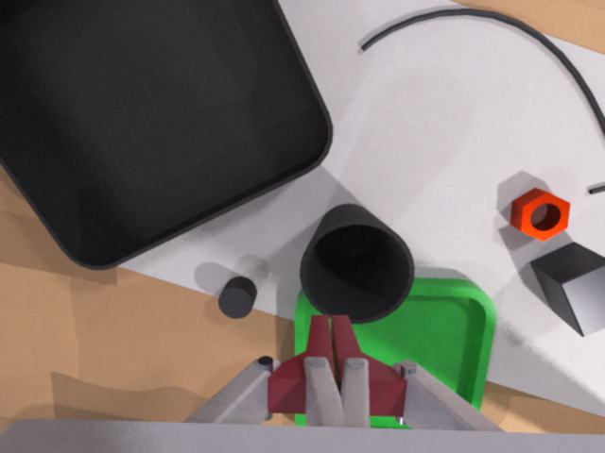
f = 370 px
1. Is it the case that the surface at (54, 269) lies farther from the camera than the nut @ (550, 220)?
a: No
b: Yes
b
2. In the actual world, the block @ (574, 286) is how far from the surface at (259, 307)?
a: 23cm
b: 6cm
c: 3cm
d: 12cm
a
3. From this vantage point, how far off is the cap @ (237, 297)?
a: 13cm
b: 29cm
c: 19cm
b
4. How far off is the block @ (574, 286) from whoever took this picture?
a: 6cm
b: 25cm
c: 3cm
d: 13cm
b
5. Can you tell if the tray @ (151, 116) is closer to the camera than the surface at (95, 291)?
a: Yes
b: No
a
